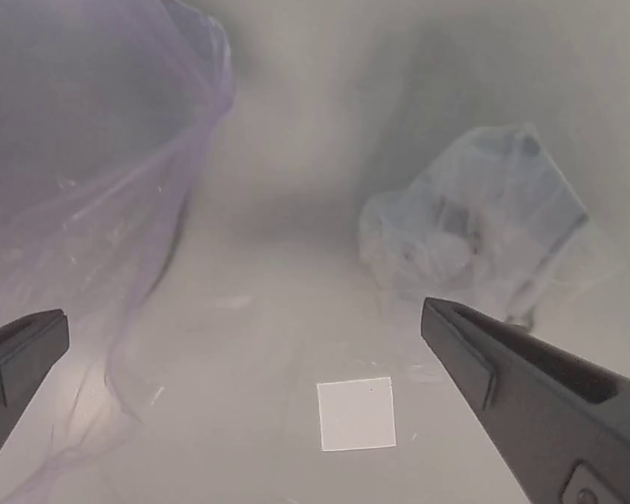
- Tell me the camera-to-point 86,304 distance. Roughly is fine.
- 216 millimeters.
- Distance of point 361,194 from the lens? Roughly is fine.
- 208 millimeters.
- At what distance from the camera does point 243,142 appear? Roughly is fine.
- 217 millimeters.
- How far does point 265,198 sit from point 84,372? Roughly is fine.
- 160 millimeters.
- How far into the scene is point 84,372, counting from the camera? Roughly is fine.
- 224 millimeters.
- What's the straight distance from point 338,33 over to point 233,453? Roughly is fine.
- 249 millimeters.
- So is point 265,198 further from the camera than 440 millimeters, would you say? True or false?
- False.
